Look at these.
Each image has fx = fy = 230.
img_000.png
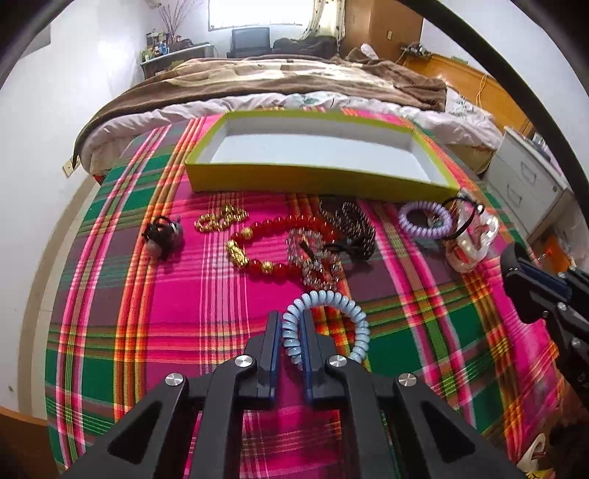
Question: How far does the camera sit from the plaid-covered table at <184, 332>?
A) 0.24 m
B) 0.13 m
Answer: B) 0.13 m

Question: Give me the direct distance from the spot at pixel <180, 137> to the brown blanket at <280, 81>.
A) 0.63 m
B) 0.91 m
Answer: A) 0.63 m

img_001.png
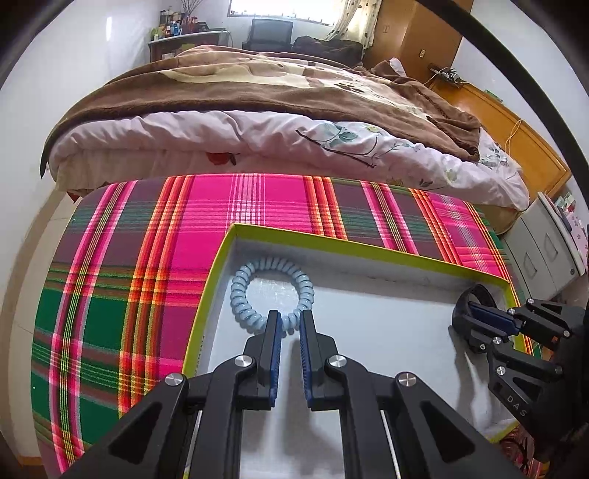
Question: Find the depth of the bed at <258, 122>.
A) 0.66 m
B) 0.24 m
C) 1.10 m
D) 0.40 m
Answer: D) 0.40 m

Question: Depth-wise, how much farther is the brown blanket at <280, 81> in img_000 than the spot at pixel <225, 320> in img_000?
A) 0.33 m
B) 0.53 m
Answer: B) 0.53 m

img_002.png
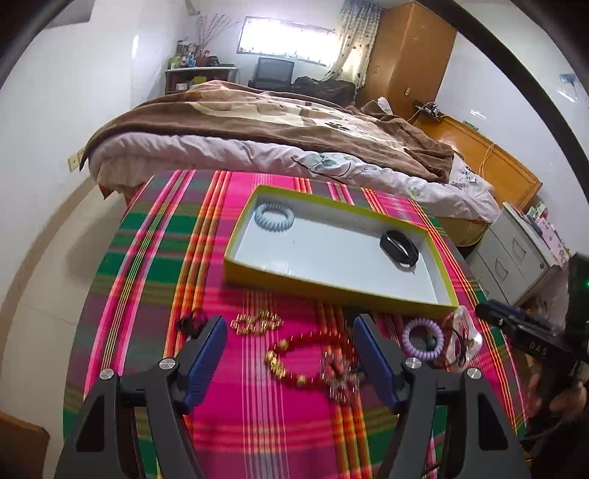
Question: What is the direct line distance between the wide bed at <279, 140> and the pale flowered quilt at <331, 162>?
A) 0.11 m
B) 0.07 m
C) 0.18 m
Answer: C) 0.18 m

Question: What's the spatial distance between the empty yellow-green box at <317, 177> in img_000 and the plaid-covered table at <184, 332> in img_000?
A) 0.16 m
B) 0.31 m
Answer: A) 0.16 m

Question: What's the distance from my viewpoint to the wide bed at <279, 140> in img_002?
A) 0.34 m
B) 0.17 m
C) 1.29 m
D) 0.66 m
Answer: D) 0.66 m

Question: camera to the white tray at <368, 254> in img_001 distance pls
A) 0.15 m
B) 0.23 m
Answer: A) 0.15 m

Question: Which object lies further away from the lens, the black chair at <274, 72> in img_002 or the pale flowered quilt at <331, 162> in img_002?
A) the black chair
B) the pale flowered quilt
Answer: A) the black chair

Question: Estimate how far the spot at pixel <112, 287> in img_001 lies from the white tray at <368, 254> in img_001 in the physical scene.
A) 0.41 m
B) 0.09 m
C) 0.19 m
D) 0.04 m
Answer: C) 0.19 m

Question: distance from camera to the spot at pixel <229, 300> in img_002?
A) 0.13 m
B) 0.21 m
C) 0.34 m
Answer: B) 0.21 m

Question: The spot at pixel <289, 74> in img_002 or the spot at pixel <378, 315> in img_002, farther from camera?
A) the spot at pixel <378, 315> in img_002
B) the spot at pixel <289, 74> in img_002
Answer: B) the spot at pixel <289, 74> in img_002

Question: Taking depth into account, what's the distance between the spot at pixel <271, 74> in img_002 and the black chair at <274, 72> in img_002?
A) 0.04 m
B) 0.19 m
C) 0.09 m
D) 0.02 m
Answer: A) 0.04 m

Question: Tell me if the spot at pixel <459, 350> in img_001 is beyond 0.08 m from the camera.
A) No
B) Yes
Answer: B) Yes

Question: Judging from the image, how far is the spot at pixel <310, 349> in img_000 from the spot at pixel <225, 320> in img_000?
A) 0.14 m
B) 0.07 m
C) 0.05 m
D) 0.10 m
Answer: B) 0.07 m

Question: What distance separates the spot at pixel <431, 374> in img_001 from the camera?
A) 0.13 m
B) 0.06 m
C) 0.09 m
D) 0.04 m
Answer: A) 0.13 m

